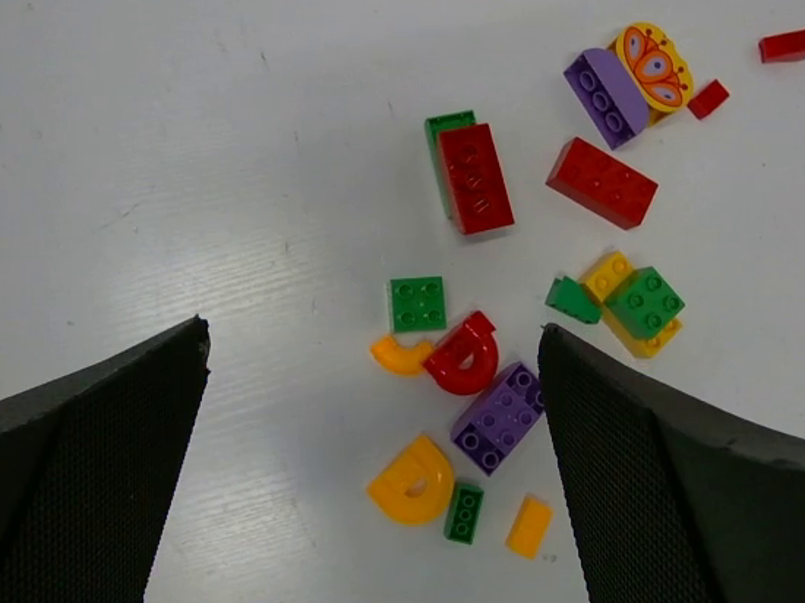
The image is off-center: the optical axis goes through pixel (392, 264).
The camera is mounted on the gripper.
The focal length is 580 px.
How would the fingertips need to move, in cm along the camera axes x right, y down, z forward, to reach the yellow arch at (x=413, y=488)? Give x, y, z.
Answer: [1.8, 11.6, 19.3]
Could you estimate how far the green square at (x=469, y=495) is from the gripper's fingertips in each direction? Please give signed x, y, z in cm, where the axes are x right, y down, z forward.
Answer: [5.1, 12.1, 19.3]
